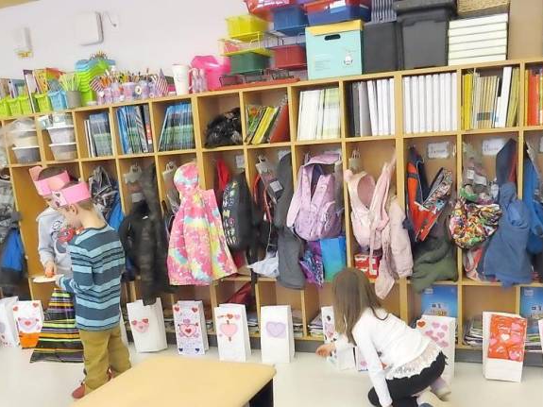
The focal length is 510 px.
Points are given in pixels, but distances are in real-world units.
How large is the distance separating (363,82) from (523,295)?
5.67ft

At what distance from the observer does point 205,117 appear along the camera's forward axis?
3.68 m

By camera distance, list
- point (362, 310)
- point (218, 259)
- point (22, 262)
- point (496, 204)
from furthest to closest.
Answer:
point (22, 262) → point (218, 259) → point (496, 204) → point (362, 310)

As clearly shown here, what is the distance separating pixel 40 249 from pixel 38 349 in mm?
861

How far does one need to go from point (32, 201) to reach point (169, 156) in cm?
137

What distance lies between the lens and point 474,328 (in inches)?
132

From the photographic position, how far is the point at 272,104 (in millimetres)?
3770

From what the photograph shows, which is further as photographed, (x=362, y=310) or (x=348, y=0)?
(x=348, y=0)

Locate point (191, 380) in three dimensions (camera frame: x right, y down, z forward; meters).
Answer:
(-0.29, 0.65, 1.87)

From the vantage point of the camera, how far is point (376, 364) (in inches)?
96.3

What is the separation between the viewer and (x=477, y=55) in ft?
9.64

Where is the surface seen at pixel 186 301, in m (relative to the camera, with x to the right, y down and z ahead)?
(-0.63, 0.73, 3.79)

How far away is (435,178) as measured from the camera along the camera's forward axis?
11.1 ft

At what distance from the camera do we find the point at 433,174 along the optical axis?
348cm

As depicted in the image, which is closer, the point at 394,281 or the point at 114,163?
the point at 394,281

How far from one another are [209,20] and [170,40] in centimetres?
37

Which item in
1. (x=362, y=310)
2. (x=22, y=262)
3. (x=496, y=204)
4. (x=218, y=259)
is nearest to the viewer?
(x=362, y=310)

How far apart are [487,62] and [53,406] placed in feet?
10.8

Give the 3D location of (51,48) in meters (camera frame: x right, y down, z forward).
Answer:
(-1.91, -1.34, 4.43)

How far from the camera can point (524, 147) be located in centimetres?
305

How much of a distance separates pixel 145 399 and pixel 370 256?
75.9 inches

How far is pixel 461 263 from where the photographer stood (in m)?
3.18
